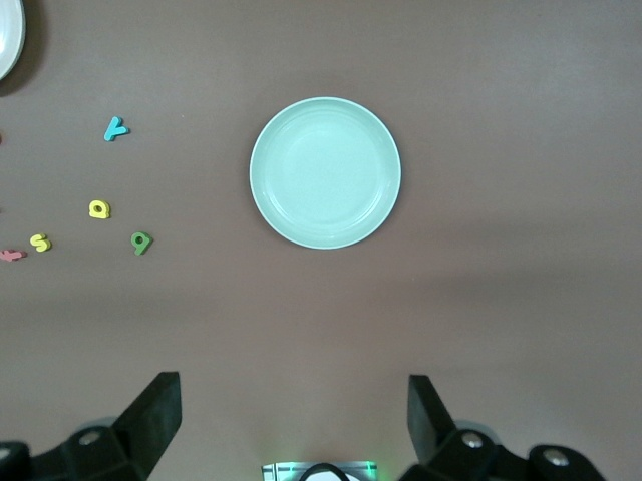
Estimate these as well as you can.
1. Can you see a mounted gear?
No
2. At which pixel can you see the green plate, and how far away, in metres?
325,171, 0.530 m
